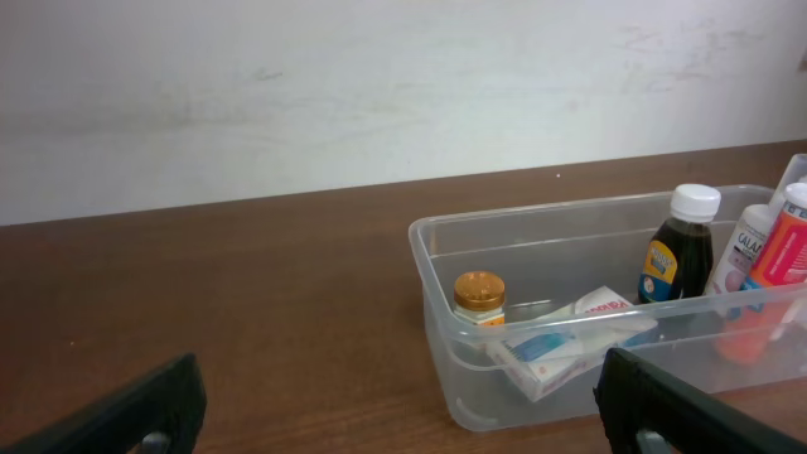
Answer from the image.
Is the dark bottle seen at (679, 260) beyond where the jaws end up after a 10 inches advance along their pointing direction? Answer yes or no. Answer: No.
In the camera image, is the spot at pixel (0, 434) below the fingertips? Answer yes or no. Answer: Yes.
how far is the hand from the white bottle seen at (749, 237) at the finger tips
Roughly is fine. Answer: 14 inches.
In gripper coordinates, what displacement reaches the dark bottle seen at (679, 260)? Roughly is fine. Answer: 9 inches to the right; 4 inches down; 8 inches forward.
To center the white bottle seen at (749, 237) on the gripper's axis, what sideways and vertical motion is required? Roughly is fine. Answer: 11 inches to the right; 3 inches down.
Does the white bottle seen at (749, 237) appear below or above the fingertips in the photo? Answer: Above.
